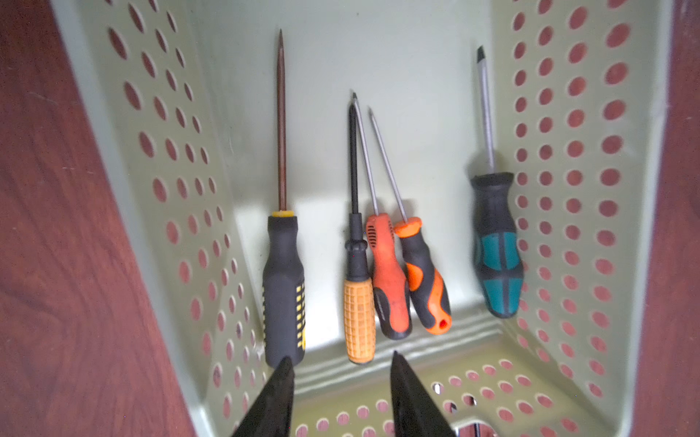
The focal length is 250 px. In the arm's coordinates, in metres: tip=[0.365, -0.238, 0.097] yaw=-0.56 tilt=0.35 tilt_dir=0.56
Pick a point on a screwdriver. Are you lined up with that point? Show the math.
Screwdriver: at (283, 288)
Spot straight below the gripper: (324, 283)
Error right in the image: about -0.027 m
Error up in the image: about 0.007 m, after correcting for the viewing angle (in raw pixels, the point is below the landing spot)
Image right, in the arm's axes = (cos(yaw), sin(yaw)) = (cos(-0.56), sin(-0.56)) = (0.847, -0.531)
Image up, in the arm's axes = (-sin(yaw), cos(yaw)) = (0.531, 0.847)
Move = error right * image right + error up * image up = -0.027 * (0.847, -0.531) + 0.007 * (0.531, 0.847) = (-0.019, 0.020) m
Goal = tip + move = (0.365, -0.238) + (-0.019, 0.020) = (0.346, -0.218) m
Length of the move = sqrt((-0.019)^2 + 0.020^2) = 0.028 m
Lined up (within 0.02 m)? 0.028 >= 0.02, so no
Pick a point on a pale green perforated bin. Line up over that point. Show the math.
Pale green perforated bin: at (416, 75)
Spot straight below the gripper: (324, 283)
Error right in the image: about 0.059 m
Error up in the image: about 0.129 m
Image right, in the arm's axes = (cos(yaw), sin(yaw)) = (cos(-0.56), sin(-0.56)) = (0.847, -0.531)
Image up, in the arm's axes = (-sin(yaw), cos(yaw)) = (0.531, 0.847)
Move = error right * image right + error up * image up = 0.059 * (0.847, -0.531) + 0.129 * (0.531, 0.847) = (0.118, 0.078) m
Goal = tip + move = (0.365, -0.238) + (0.118, 0.078) = (0.483, -0.160) m
Length of the move = sqrt(0.118^2 + 0.078^2) = 0.141 m
Lined up already (within 0.02 m)? 0.141 >= 0.02, so no
